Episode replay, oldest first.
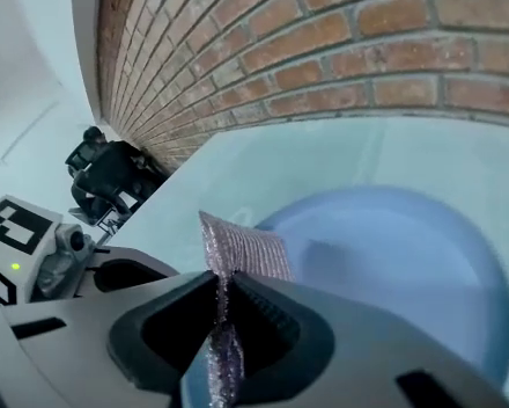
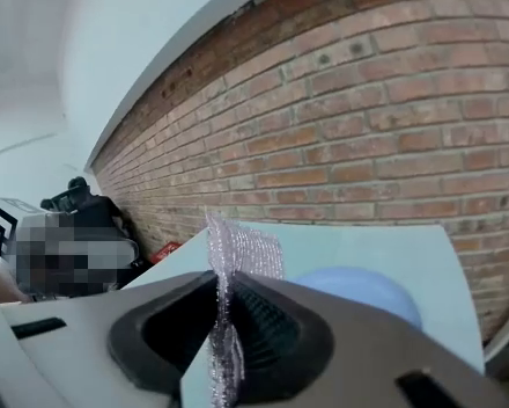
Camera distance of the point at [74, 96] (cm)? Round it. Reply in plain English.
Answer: Looks like 97cm.
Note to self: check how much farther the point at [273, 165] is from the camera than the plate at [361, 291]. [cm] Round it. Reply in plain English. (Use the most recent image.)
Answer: I'd say 25cm.
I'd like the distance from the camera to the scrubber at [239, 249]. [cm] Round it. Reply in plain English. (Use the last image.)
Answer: Maybe 12cm.
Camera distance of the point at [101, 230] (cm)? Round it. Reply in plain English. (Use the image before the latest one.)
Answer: Approximately 198cm.
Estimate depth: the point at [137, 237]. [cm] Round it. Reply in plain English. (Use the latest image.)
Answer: About 165cm.
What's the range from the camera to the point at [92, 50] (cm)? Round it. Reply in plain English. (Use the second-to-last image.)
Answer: The depth is 45cm.
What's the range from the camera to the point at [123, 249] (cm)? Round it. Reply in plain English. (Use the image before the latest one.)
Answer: About 15cm from the camera.
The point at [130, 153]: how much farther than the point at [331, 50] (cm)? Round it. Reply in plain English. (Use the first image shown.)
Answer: by 107cm
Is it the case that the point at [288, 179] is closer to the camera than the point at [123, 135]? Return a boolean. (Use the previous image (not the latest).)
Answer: True
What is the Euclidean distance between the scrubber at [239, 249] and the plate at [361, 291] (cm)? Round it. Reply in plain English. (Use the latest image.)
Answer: approx 30cm
